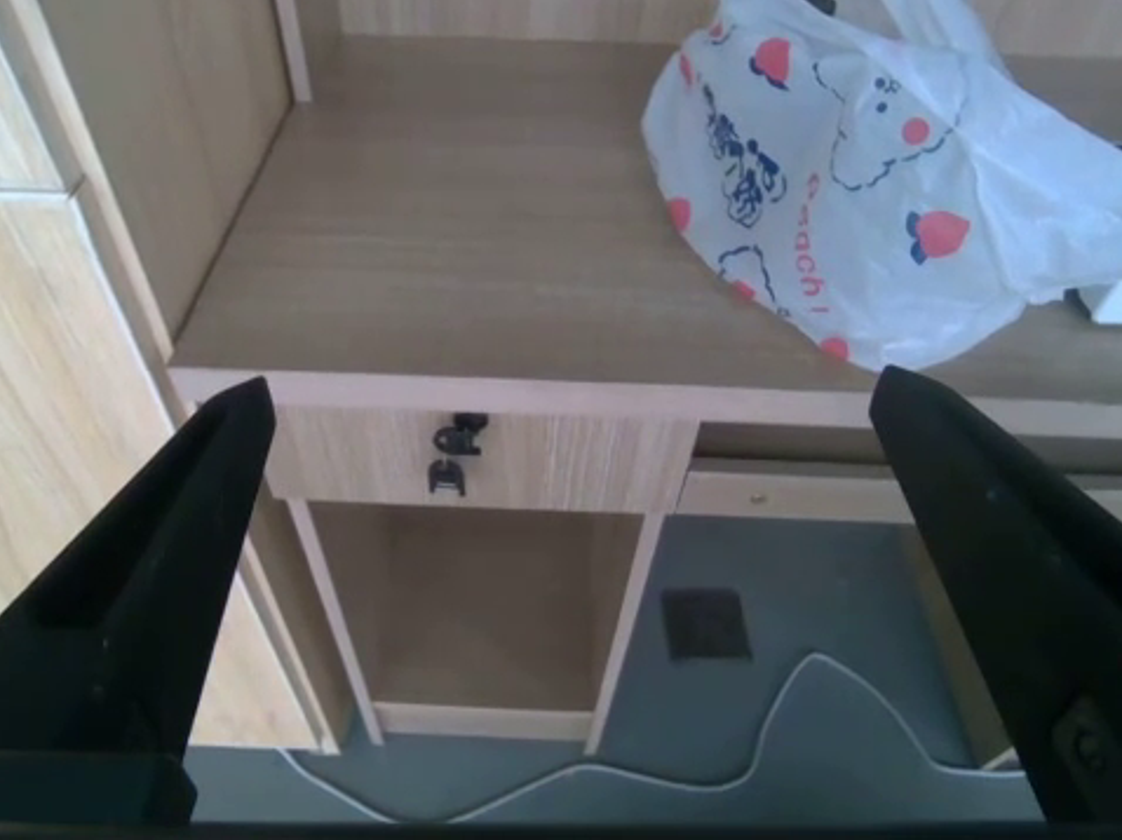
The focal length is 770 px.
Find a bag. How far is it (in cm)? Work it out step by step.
Pixel: (876, 172)
Edges: (770, 309), (1001, 62)
Apparent size = sqrt((1001 - 770)^2 + (309 - 62)^2) = 338 px
Real size: about 16.3 cm
Depth = focal length * real size / apparent size = 770 * 16.3 / 338 = 37.1 cm
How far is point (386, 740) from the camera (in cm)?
99.6
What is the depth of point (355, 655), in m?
0.807
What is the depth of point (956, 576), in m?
0.103
